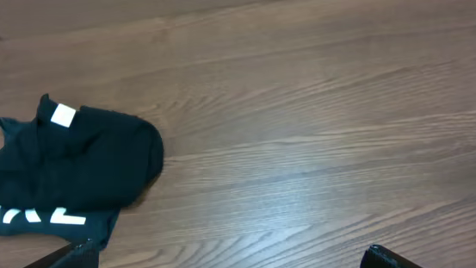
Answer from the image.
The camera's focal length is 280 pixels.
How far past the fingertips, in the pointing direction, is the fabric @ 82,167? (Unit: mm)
317 mm
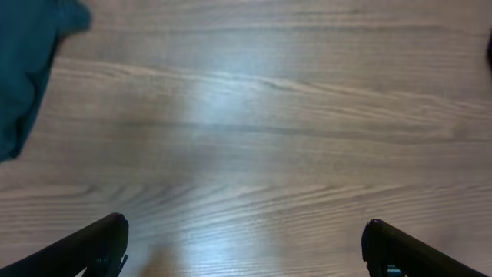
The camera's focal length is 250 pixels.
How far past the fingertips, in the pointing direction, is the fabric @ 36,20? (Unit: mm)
221 mm
